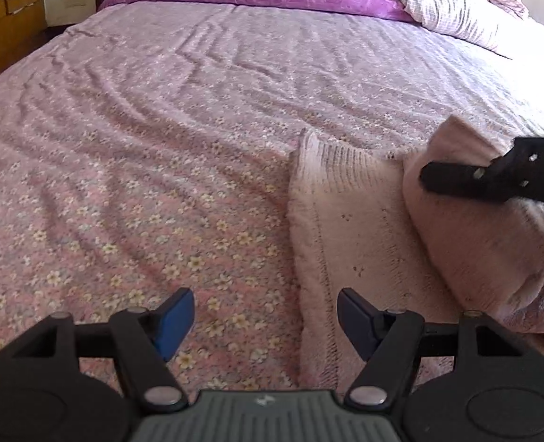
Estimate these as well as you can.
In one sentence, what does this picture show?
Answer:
A black gripper is over a bed with a floral cover, where a piece of plain soft cloth lies partly lifted by another black gripper at the right.
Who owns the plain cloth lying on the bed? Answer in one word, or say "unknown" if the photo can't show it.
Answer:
Unknown
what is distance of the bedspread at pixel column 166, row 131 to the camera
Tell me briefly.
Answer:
Depth: 33.5 centimeters.
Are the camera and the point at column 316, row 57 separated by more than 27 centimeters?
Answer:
Yep.
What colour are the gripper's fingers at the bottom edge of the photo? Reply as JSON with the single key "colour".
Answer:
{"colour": "black"}
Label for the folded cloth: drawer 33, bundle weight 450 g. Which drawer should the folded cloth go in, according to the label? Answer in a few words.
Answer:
Drawer 33
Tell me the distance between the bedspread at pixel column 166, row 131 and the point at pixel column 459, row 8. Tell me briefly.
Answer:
Straight line: 111.9 centimeters.
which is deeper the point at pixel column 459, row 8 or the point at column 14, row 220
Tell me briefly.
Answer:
The point at pixel column 459, row 8 sits farther back.
